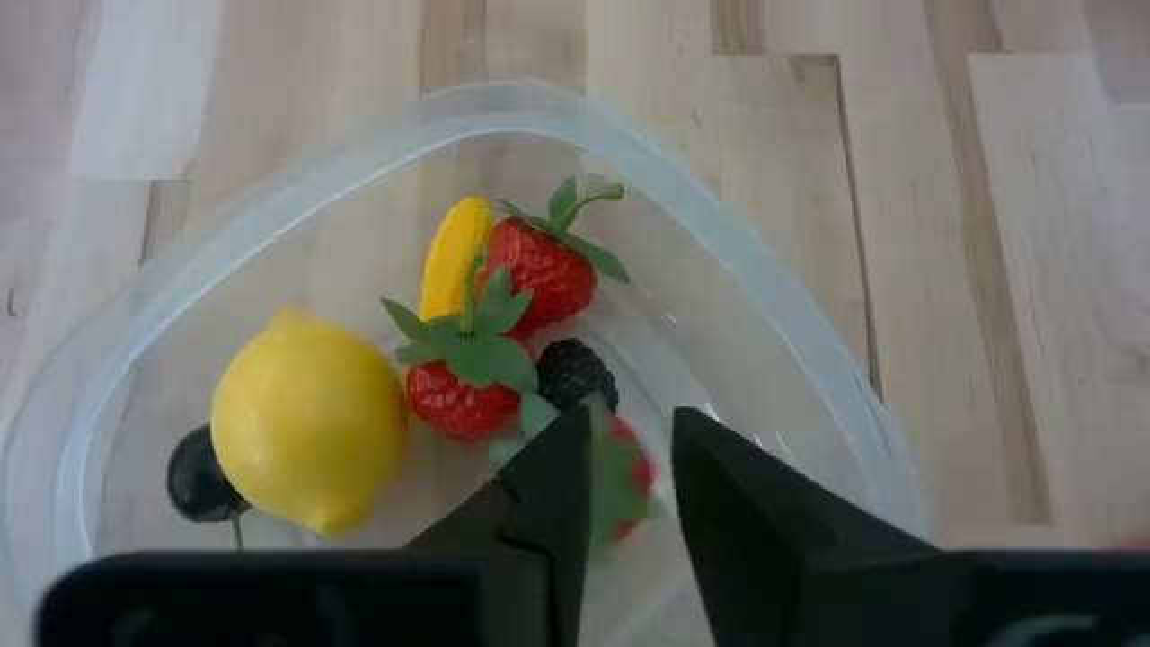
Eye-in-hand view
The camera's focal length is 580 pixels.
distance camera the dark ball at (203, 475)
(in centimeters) Approximately 14.6 centimeters.
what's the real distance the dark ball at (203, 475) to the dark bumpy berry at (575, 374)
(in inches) Looks like 3.8 inches.
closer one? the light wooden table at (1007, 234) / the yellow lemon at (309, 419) Closer: the yellow lemon
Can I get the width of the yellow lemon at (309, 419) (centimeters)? Around 4.5 centimeters across.
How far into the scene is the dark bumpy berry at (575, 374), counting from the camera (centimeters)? 15.0 centimeters or so.
